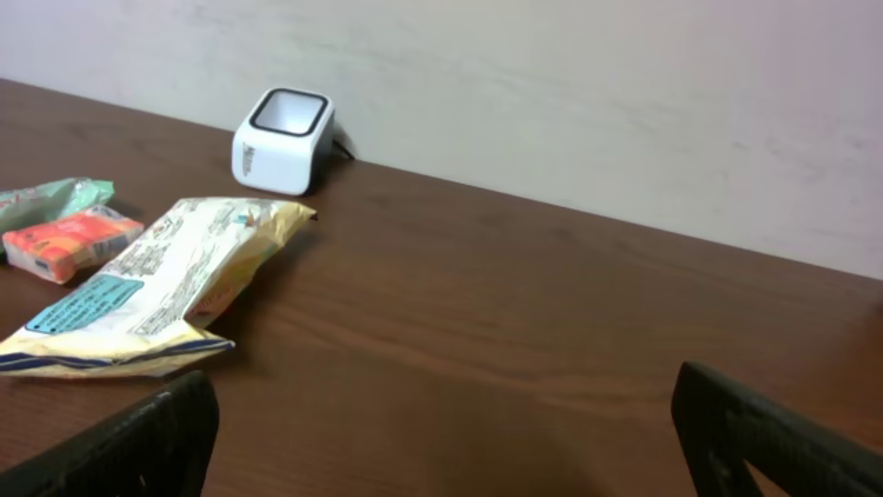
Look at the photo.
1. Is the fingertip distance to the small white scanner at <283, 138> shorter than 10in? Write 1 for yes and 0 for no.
0
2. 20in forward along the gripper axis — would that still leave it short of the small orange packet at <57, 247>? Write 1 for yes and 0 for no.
0
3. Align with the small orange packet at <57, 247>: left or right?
Left
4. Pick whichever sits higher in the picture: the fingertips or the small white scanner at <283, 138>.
The small white scanner at <283, 138>
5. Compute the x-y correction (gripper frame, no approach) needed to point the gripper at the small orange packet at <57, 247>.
Left: 10.7in and down: 2.4in
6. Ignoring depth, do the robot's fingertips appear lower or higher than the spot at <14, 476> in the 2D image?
Higher
